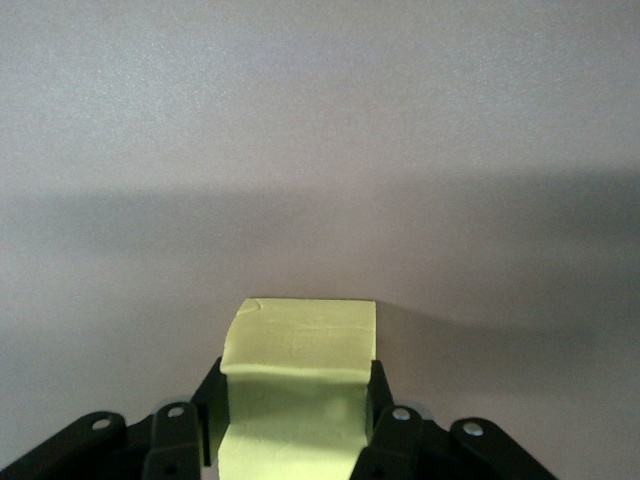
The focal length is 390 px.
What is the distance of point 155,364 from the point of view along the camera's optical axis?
8.27 inches

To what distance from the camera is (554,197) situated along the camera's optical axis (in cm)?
16.7

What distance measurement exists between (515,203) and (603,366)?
3.63 inches

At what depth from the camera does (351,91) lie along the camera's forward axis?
164mm

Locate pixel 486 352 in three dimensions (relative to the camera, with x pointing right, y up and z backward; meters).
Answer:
(0.080, -0.053, -0.188)

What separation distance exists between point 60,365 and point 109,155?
0.410ft

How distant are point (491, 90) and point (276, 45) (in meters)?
0.091

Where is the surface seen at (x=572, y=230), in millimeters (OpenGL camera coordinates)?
(110, 6, -169)

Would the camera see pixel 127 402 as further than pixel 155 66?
Yes

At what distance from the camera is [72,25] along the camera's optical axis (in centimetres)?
16.8

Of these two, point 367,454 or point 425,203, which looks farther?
point 425,203

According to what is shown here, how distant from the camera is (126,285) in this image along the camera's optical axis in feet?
0.653

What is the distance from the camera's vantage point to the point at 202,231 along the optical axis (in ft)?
0.614

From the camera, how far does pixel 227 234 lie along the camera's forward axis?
186mm

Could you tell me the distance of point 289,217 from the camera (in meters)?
0.181

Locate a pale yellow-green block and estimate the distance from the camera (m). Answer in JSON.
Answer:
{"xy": [305, 335], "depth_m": 0.160}

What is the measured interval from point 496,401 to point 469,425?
102mm
